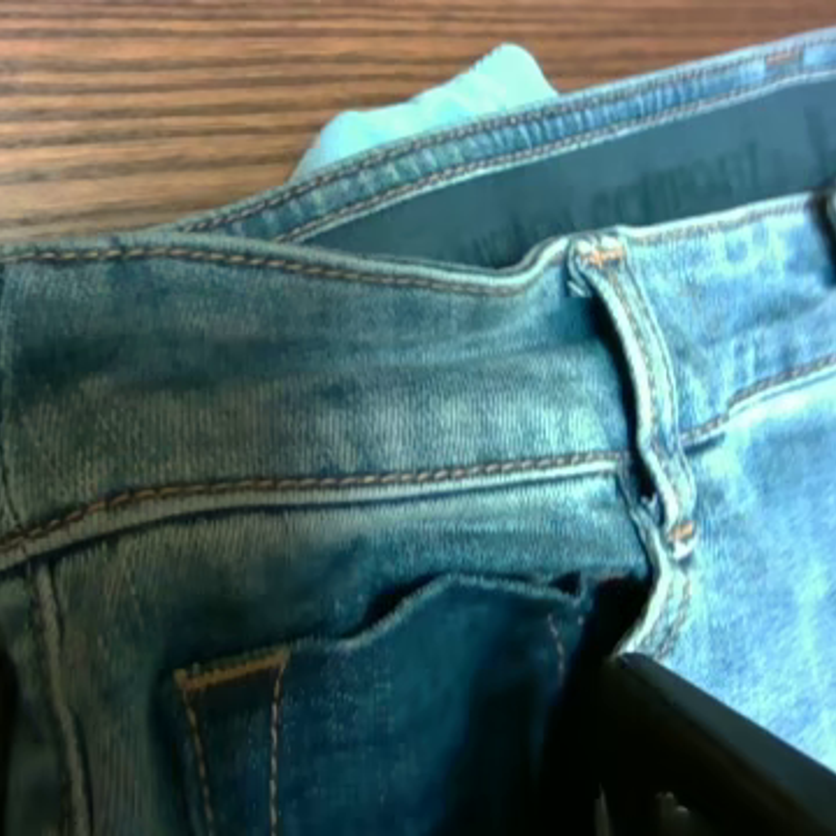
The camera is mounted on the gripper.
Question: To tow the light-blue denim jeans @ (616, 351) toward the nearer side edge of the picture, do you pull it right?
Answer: yes

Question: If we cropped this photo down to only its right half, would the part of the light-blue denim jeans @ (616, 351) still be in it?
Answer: yes

